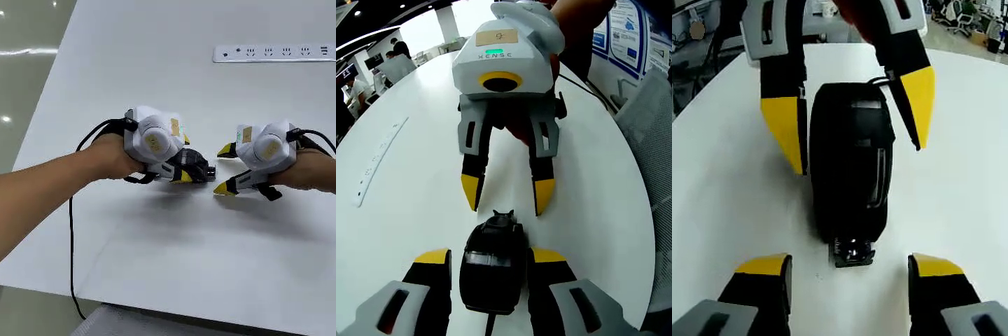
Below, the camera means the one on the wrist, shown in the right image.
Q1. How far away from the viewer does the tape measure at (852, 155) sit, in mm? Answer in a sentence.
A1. The camera is separated from the tape measure at (852, 155) by 107 millimeters.

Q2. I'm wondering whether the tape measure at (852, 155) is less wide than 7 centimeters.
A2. Yes.

